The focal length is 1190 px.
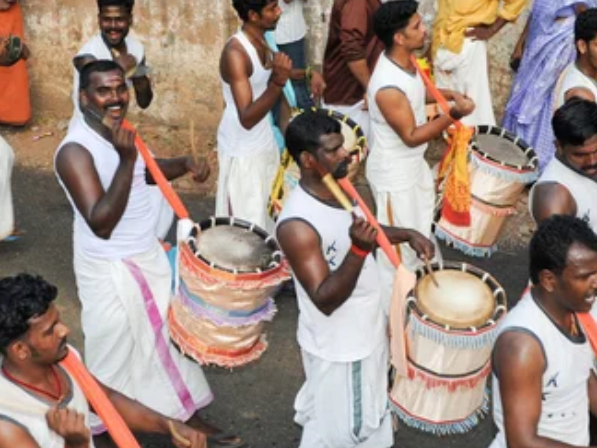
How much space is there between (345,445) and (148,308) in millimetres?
1234

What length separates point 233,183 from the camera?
7.63m

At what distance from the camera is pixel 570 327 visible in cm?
462

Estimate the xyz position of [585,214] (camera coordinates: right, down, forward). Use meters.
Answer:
(1.36, -0.04, 5.78)

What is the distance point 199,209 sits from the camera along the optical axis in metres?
9.29

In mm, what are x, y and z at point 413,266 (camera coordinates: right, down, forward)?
(708, 262, 7396)

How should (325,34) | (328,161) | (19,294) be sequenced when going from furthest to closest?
(325,34), (328,161), (19,294)

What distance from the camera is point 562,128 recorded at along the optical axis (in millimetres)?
5707

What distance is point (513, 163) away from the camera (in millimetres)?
7222

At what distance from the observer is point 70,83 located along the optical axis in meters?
10.8

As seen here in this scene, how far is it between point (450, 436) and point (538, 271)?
92.4 inches

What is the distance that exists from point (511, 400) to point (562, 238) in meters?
0.64

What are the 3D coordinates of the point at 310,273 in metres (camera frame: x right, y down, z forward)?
(0.05, 0.22, 5.34)

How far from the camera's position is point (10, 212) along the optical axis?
856 centimetres

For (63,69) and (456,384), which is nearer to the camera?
(456,384)

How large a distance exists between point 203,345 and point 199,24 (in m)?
4.97

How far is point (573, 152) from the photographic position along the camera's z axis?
18.8 ft

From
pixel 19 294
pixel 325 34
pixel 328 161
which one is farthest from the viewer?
pixel 325 34

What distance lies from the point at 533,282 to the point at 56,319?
1.84 metres

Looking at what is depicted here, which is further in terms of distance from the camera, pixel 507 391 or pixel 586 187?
pixel 586 187

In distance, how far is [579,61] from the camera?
6.90m

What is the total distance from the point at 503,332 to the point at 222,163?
345cm

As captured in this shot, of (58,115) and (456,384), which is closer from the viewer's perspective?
(456,384)
